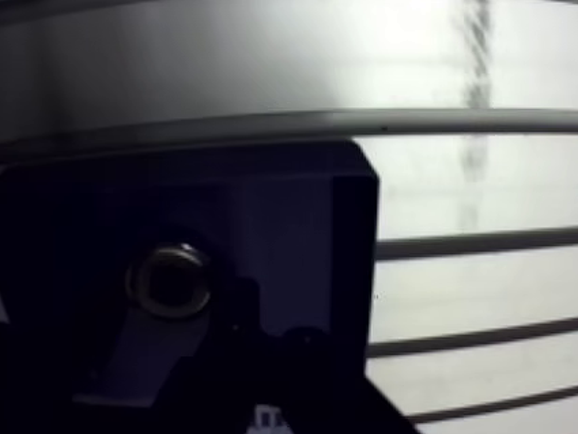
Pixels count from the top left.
Query: Distance of pixel <396, 119> from the lens?
1: 17.4 centimeters 2: 65.7 centimeters 3: 33.9 centimeters
Result: 1
Query: distance from camera to pixel <6, 29>?
1: 7.0 centimeters 2: 14.7 centimeters 3: 30.6 centimeters
Result: 2
Query: Answer this for the image: pixel <21, 87> closer to the camera than pixel <435, 373>?
1: Yes 2: No
Result: 1
Query: please estimate depth for pixel <195, 324>
1: 10.9 centimeters 2: 19.4 centimeters 3: 34.3 centimeters
Result: 2
Query: pixel <117, 25> further from lens than pixel <497, 327>
1: No 2: Yes
Result: 1
Query: If you stretched a string from pixel <6, 29> straight to pixel <435, 373>, how long would it be?
1: 10.8 centimeters 2: 2.5 centimeters 3: 22.5 centimeters 4: 5.2 centimeters
Result: 3
